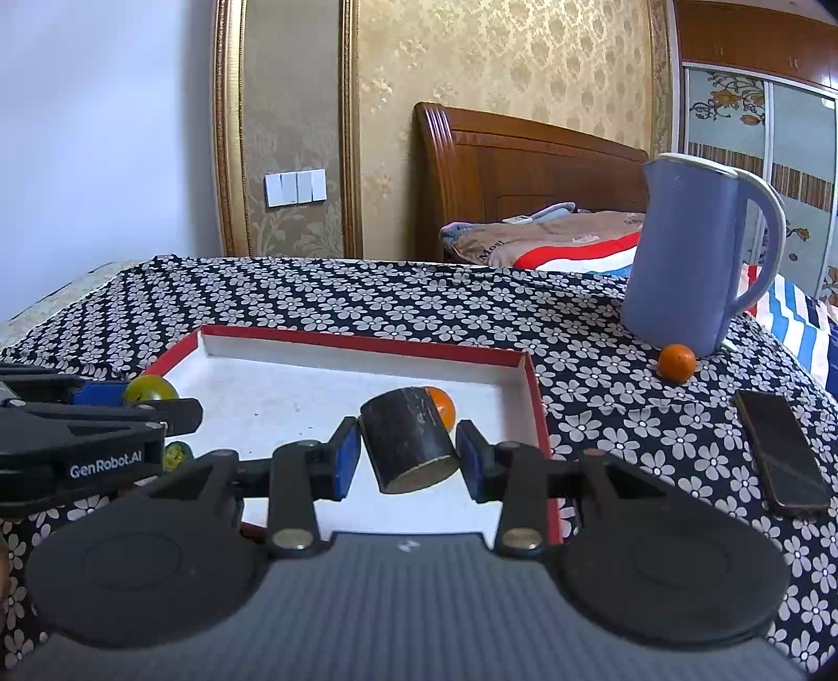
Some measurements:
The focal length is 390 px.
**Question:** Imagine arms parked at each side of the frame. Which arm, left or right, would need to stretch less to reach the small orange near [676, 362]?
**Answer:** Right

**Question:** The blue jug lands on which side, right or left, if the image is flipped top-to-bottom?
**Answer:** Right

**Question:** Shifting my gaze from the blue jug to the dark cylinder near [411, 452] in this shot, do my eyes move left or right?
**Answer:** Left

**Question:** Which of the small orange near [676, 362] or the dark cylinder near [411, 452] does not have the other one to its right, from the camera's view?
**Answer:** The small orange

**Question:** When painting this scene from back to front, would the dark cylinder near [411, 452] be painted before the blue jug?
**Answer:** No

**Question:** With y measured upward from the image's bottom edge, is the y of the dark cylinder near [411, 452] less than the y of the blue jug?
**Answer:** Yes

